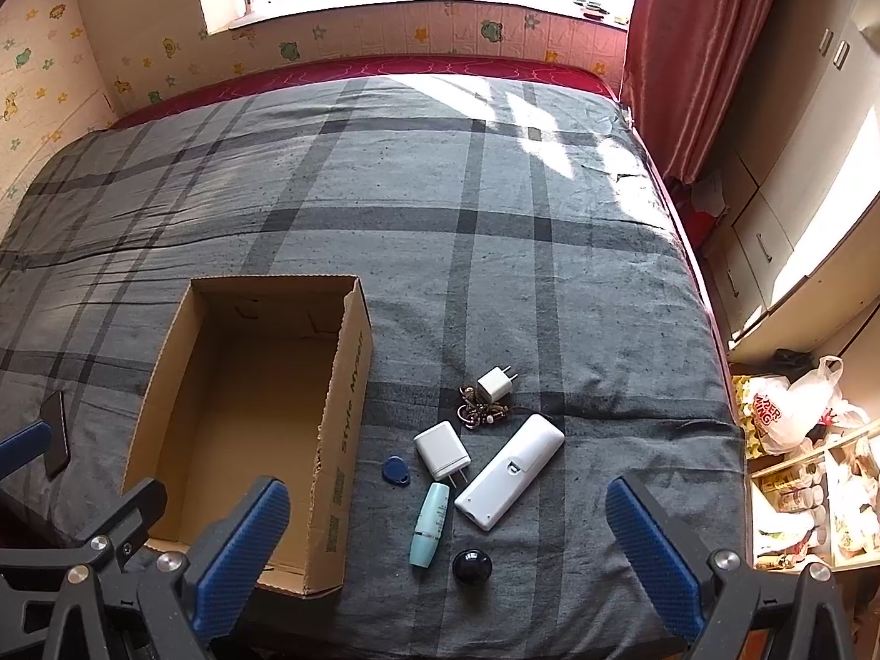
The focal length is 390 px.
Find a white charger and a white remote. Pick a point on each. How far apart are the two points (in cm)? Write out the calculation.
White charger: at (439, 445), depth ≈ 38.9 cm
White remote: at (494, 490), depth ≈ 37.5 cm
Gap in the image plane ≈ 7.2 cm
Depth gap = 38.9 - 37.5 = 1.4 cm
Distance = sqrt(gap in the image plane^2 + depth gap^2) = sqrt(7.2^2 + 1.4^2) = 7.3 cm
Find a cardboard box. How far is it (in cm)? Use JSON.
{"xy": [258, 380], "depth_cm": 43.7}
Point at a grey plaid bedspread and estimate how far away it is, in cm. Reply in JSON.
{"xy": [501, 222], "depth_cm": 55.8}
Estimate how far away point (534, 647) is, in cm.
30.9
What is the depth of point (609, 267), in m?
0.52
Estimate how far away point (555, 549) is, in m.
0.35
